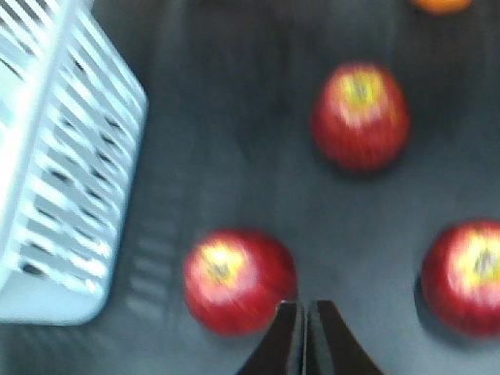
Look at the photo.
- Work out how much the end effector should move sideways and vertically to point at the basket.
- 148mm to the left, 28mm up.
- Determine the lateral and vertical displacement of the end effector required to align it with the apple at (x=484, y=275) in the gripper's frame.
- 103mm to the right, 58mm down.
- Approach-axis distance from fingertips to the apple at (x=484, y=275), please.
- 141mm.
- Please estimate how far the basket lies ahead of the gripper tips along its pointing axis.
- 217mm.
